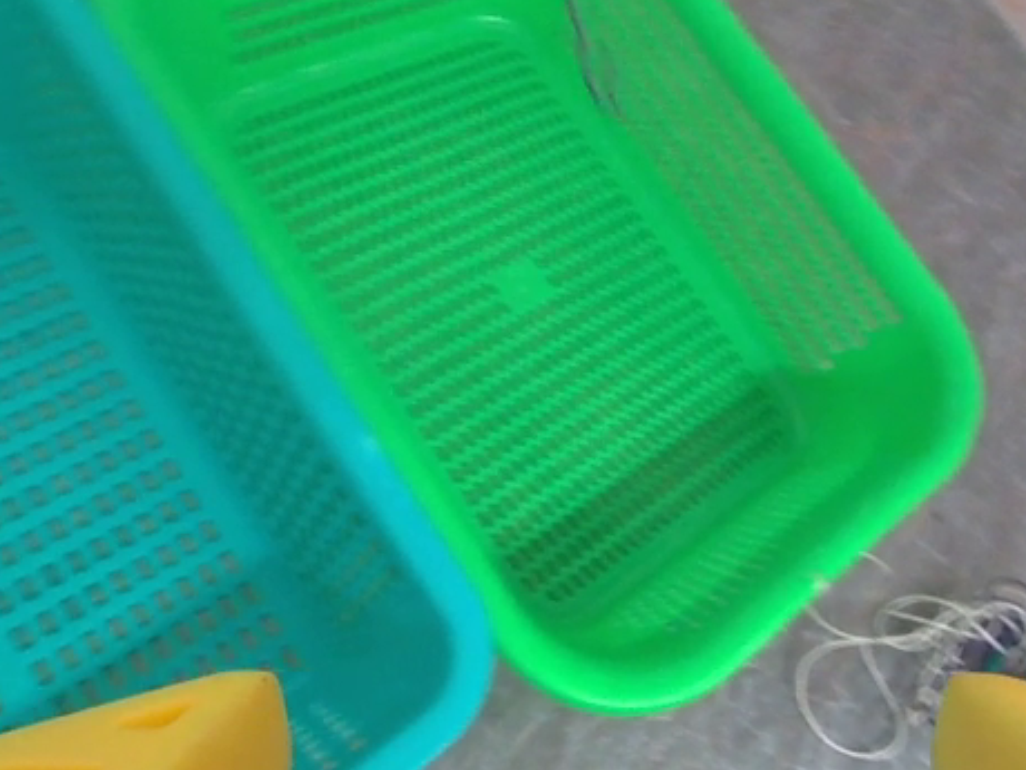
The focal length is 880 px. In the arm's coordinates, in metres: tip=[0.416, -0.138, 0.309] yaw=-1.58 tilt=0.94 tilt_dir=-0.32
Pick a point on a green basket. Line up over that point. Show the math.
Green basket: at (661, 369)
Where the gripper would land: (368, 758)
Offset right in the image ~ 0.140 m
Offset up in the image ~ 0.186 m
Image right, in the arm's axes = (cos(yaw), sin(yaw)) = (cos(-1.58), sin(-1.58)) = (-0.009, -1.000)
Image up, in the arm's axes = (-sin(yaw), cos(yaw)) = (1.000, -0.009)
Move = offset right * image right + offset up * image up = 0.140 * (-0.009, -1.000) + 0.186 * (1.000, -0.009) = (0.185, -0.142) m
New position = tip + move = (0.416, -0.138) + (0.185, -0.142) = (0.601, -0.280) m
Distance to move = sqrt(0.185**2 + (-0.142)**2) = 0.233 m
Lined up already (within 0.02 m)? 0.233 >= 0.02, so no
